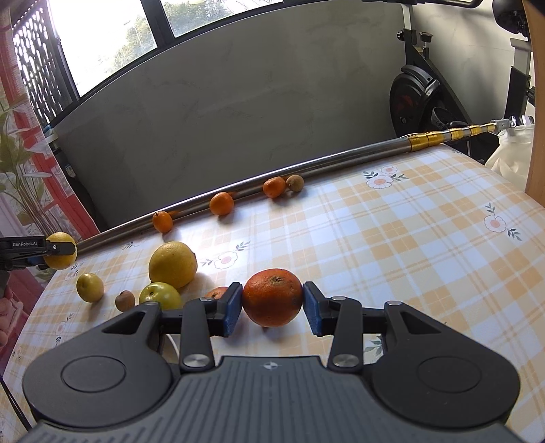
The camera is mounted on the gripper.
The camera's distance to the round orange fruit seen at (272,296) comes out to 11 cm.
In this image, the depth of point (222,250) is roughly 32 cm.
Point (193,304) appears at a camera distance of 9 cm.
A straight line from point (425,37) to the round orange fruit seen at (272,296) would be 105 cm long.
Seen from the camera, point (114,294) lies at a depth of 32 cm.
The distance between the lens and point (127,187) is 140 cm.
